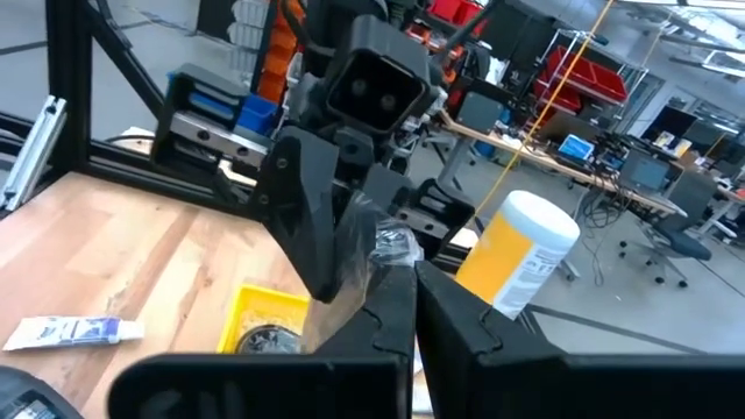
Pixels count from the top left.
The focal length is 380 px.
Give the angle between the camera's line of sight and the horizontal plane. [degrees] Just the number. 27
